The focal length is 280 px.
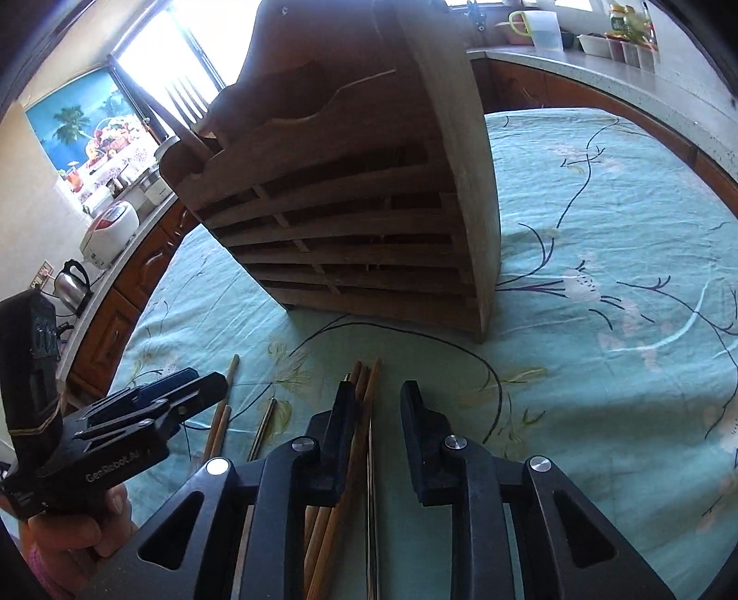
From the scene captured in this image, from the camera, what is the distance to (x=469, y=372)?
0.112m

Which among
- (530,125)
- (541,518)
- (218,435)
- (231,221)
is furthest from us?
(530,125)

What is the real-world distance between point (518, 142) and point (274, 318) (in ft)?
0.847

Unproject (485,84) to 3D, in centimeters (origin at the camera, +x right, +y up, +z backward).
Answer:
(37.2, 77.8, -65.9)

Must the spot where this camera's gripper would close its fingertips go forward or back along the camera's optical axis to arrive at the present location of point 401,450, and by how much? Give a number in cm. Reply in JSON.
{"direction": "back", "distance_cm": 2.5}

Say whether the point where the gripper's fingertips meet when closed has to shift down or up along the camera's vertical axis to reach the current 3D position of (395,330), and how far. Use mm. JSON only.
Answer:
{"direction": "up", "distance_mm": 30}

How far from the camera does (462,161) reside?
0.063 meters

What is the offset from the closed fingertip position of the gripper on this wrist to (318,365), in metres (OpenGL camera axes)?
(-0.030, 0.011, -0.017)

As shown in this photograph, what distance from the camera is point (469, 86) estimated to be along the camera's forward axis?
0.213 ft

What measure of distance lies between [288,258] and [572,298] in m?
0.133

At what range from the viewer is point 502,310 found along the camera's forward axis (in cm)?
12.2

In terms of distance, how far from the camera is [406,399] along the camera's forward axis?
102 millimetres

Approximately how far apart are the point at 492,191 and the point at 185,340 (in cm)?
26.2

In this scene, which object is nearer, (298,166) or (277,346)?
(298,166)

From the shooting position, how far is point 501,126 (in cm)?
23.0

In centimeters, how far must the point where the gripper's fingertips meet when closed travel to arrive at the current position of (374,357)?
1.8

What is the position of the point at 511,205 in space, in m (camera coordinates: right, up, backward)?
(0.089, 0.072, -0.158)

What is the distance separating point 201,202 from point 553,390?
0.174m

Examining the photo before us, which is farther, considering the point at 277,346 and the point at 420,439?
the point at 277,346

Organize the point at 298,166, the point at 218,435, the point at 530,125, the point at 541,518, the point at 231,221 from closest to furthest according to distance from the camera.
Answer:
the point at 541,518 < the point at 298,166 < the point at 231,221 < the point at 218,435 < the point at 530,125

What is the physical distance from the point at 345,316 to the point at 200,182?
0.340 feet

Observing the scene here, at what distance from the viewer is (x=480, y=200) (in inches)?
3.25

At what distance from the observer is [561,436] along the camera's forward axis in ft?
0.266

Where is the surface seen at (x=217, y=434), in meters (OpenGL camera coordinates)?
(-0.094, -0.070, -0.140)

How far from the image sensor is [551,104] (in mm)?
390

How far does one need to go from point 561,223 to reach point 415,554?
0.181 meters
